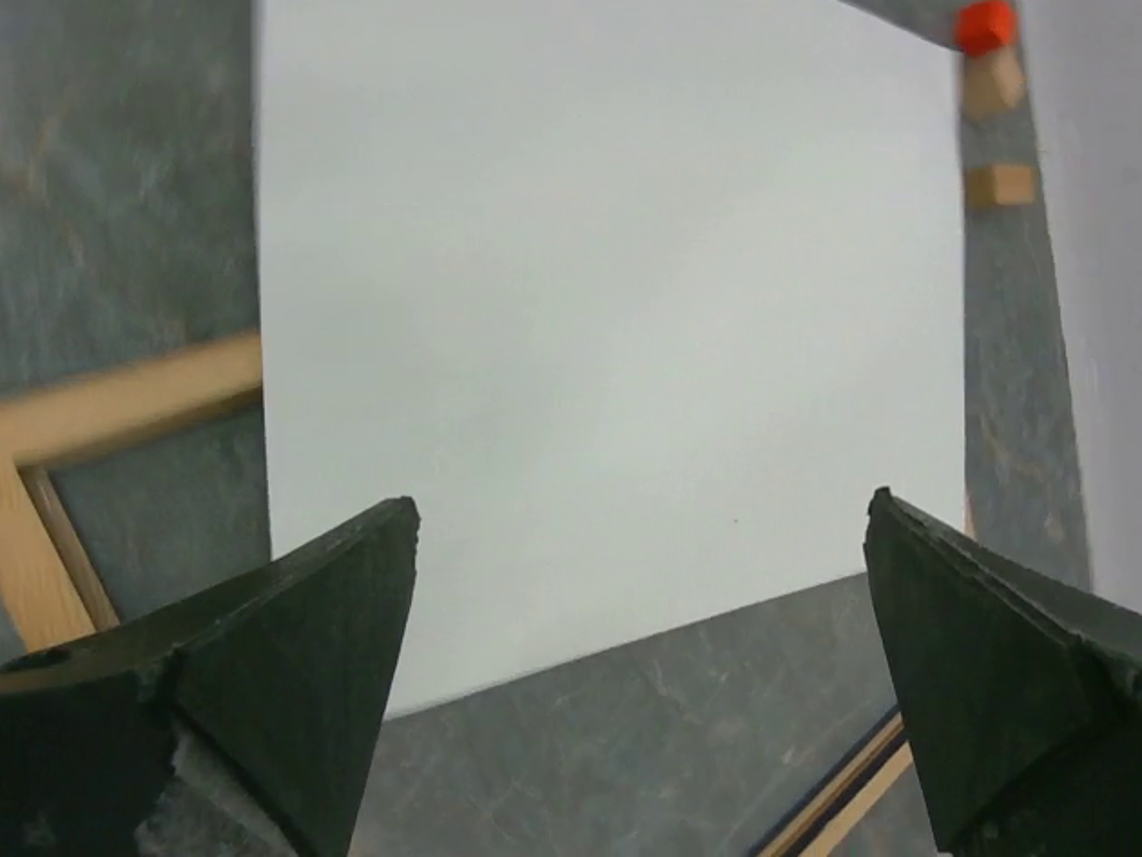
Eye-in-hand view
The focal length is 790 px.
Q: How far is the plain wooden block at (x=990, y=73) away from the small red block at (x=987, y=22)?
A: Close to 36 mm.
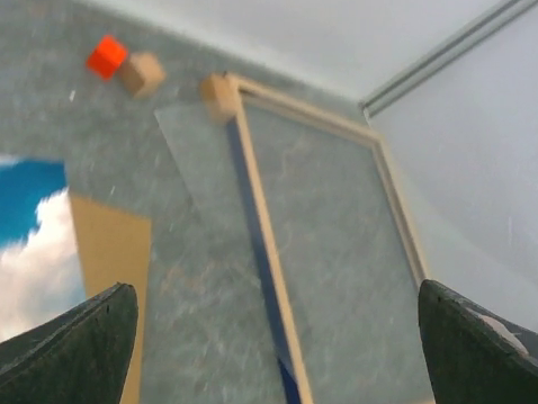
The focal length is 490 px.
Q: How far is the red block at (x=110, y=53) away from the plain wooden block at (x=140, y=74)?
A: Close to 32 mm.
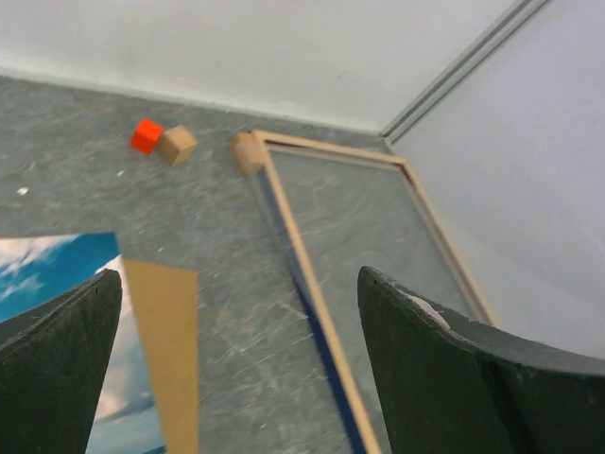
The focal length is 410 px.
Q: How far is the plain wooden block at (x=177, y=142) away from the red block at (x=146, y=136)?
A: Close to 34 mm.
